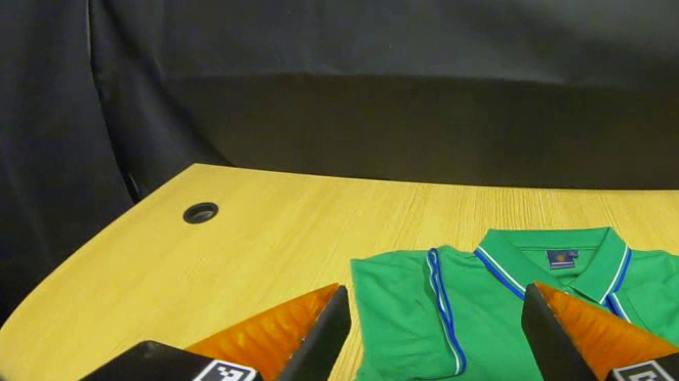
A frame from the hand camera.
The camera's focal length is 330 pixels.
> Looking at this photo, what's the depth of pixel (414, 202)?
16.7 inches
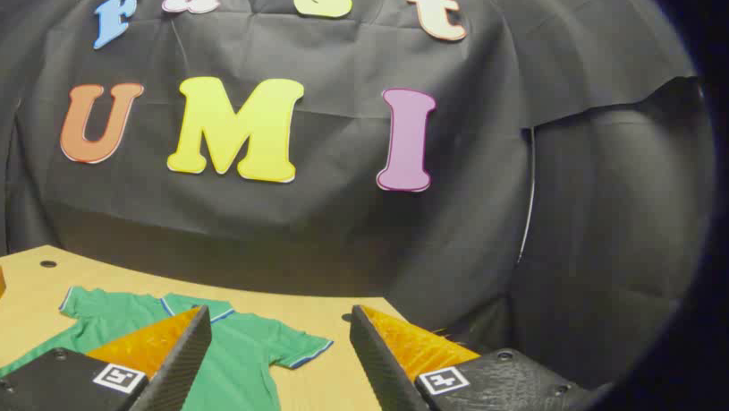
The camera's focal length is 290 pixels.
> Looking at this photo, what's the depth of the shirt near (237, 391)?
12.9 inches
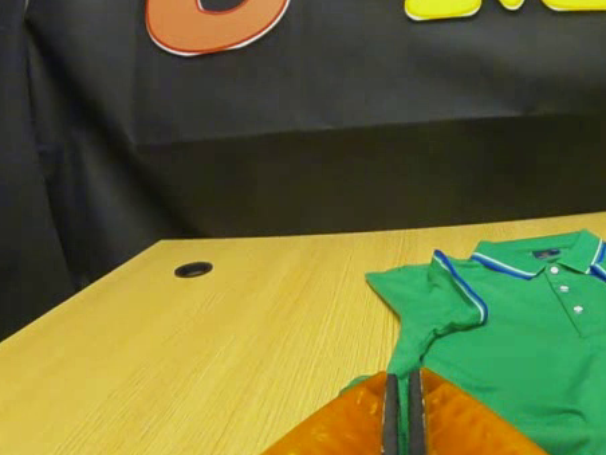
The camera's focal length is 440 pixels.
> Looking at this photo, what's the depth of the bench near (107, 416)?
12.3 inches
